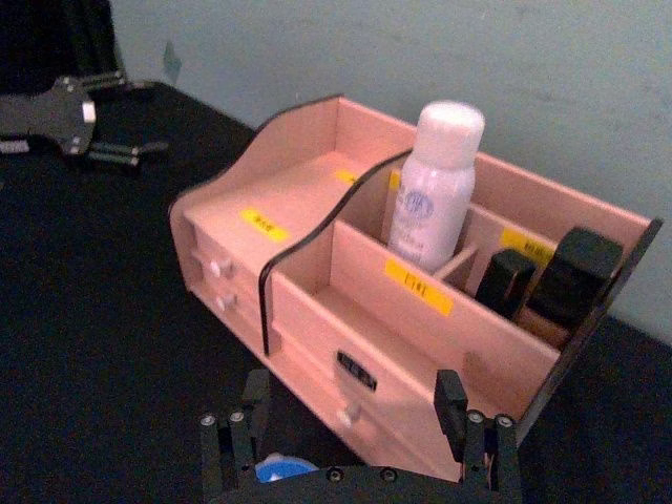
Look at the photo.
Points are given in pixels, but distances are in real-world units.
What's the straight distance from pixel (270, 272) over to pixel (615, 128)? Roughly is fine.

291 millimeters

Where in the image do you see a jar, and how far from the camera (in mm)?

(274, 469), 204 millimeters

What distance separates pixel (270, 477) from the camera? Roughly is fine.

202 millimeters

